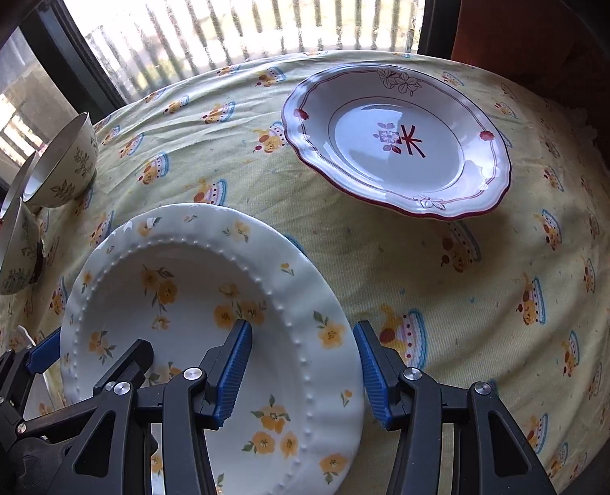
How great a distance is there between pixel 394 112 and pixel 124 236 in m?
0.229

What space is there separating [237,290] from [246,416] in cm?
7.0

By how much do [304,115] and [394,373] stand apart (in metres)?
0.167

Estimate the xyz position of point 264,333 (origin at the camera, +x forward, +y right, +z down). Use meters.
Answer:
(0.114, -0.020, 0.042)

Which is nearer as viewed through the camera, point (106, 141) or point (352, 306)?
point (352, 306)

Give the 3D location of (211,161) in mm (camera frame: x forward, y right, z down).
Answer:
(187, -77, -72)

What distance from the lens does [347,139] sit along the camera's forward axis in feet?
0.573

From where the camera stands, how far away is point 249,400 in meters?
0.110

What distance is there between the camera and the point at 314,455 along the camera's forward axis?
79 mm

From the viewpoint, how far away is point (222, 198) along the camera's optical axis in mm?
171

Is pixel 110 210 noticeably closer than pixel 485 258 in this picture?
No

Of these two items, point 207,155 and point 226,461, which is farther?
point 207,155

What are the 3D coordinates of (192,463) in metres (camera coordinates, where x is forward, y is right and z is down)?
(0.037, -0.027, 0.051)

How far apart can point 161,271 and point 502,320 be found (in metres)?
0.217

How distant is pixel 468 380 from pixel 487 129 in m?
0.190

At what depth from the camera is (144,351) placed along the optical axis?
0.377 feet

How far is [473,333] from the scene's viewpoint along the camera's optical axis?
0.390 ft

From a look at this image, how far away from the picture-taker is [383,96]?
7.49 inches

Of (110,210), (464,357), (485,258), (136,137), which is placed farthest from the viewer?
(136,137)

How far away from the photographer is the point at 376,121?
18.2 centimetres

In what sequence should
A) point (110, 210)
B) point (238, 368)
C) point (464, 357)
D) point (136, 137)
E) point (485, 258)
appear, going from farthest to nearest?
point (136, 137)
point (110, 210)
point (485, 258)
point (464, 357)
point (238, 368)

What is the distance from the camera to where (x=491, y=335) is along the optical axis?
116 millimetres

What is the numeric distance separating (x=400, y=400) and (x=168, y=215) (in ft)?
0.460
